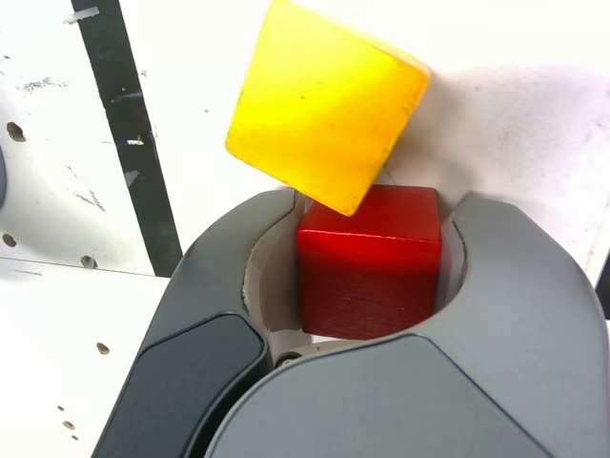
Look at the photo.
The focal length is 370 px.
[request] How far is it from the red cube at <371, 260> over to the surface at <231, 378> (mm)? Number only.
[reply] 54
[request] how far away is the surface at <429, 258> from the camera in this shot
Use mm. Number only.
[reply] 100
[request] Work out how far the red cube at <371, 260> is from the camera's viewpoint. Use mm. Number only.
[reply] 105
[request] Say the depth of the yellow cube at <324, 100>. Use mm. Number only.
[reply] 89
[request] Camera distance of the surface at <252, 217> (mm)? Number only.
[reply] 105
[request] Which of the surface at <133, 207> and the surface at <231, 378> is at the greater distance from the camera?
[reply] surface at <133, 207>
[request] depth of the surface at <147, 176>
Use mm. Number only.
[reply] 161
